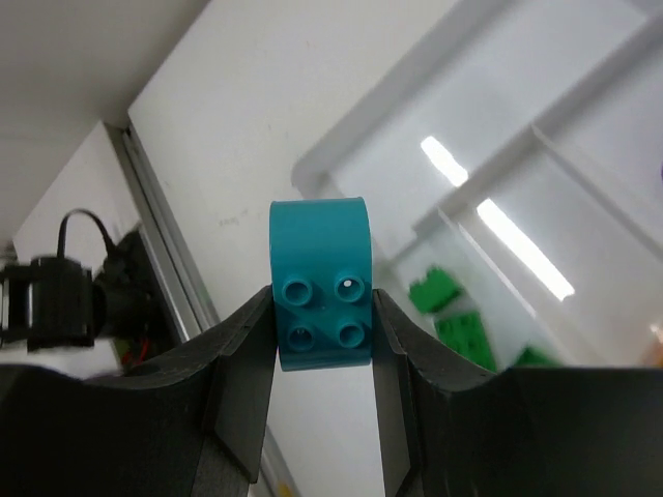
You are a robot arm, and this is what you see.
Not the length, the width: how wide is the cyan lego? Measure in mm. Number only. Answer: 31
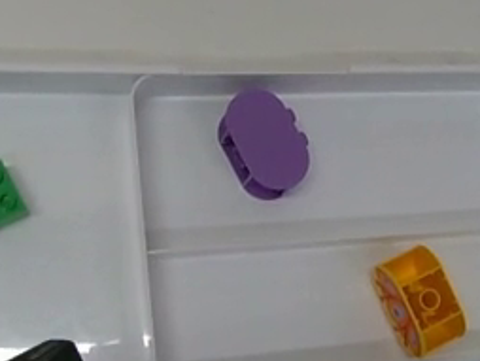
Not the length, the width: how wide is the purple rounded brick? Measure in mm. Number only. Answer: 44
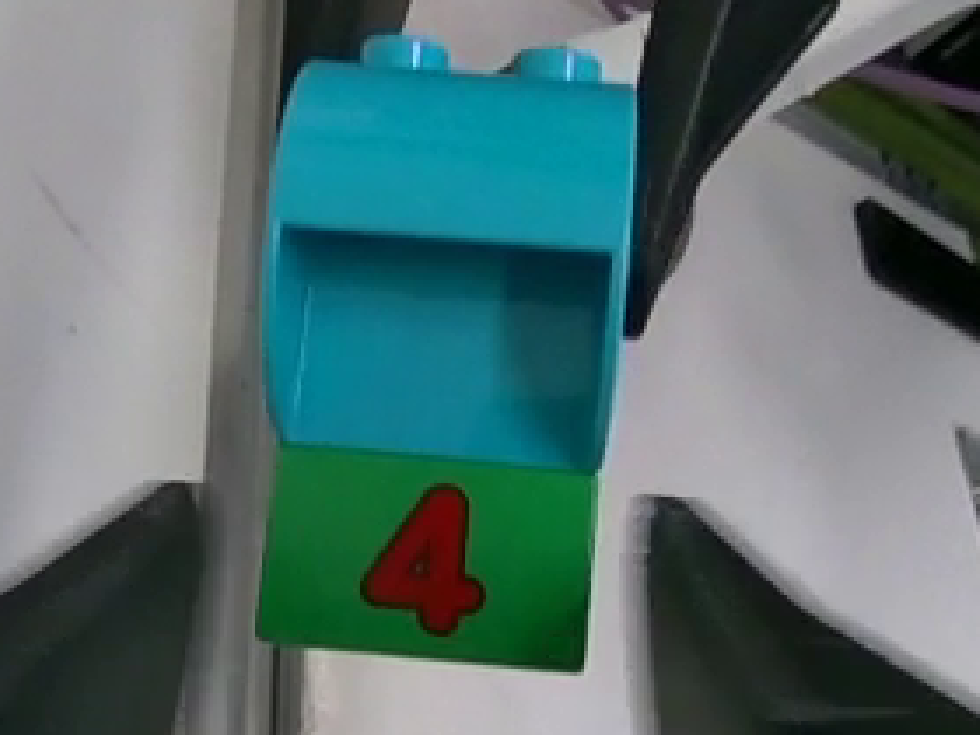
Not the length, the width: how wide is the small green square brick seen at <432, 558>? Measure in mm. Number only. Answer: 19
